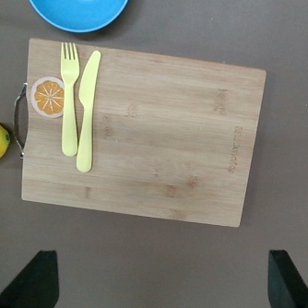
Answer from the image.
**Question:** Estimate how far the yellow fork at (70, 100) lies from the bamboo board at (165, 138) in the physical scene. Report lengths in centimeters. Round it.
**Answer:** 14 cm

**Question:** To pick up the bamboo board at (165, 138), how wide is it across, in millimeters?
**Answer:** 323 mm

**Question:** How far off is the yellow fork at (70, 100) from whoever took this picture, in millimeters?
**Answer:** 495 mm

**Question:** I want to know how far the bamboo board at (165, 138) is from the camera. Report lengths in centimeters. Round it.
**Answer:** 51 cm

